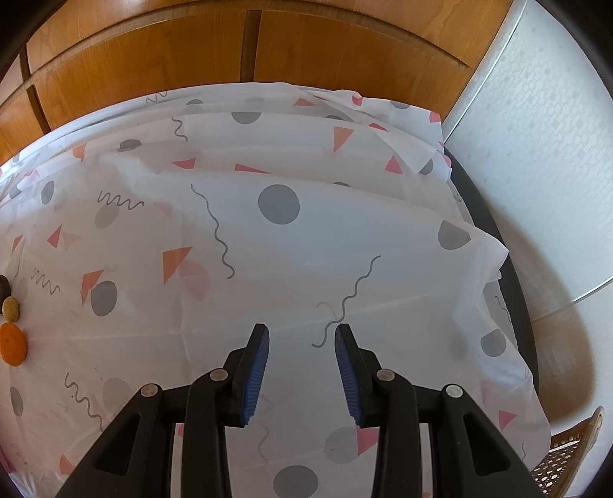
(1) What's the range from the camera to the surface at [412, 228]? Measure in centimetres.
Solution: 15.9
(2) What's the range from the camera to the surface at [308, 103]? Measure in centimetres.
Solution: 26.9
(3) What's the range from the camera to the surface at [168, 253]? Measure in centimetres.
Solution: 16.3
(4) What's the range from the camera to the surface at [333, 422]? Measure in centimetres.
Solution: 13.4
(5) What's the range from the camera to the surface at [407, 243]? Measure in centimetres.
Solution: 16.5
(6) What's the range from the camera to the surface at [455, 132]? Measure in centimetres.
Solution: 34.5
